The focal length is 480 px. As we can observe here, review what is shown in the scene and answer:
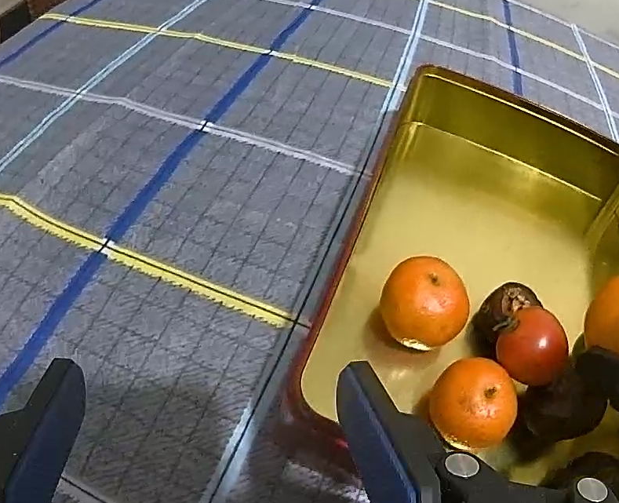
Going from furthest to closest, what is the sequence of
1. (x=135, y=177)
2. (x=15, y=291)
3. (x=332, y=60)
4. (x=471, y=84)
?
1. (x=332, y=60)
2. (x=471, y=84)
3. (x=135, y=177)
4. (x=15, y=291)

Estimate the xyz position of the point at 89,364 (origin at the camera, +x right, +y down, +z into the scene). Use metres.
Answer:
(-0.093, 0.050, 0.189)

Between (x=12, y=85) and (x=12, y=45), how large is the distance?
0.077m

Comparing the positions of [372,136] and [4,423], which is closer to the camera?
[4,423]

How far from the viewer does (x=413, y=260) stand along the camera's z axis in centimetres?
20.9

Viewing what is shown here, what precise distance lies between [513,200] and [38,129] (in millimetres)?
315

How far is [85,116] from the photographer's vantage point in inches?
11.38

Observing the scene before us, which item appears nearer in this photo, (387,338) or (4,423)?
(4,423)

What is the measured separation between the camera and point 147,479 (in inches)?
6.46

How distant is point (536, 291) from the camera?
0.811ft

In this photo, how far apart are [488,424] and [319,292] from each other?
0.100 meters

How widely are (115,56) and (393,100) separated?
0.219 metres

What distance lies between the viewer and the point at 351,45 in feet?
1.265

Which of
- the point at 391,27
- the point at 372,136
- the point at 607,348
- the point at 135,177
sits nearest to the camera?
the point at 607,348

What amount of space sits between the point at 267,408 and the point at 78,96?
0.838 feet

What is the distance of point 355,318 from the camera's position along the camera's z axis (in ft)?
0.725

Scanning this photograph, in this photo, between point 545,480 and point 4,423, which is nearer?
point 4,423

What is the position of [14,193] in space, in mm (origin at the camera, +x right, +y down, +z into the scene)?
(-169, -34, 239)

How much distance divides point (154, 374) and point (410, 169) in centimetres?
19.1

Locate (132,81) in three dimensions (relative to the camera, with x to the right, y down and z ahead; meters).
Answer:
(-0.125, -0.126, 0.319)

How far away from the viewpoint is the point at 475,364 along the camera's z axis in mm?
185

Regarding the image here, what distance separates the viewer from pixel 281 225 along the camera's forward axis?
25.2 cm

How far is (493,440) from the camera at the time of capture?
0.570 feet
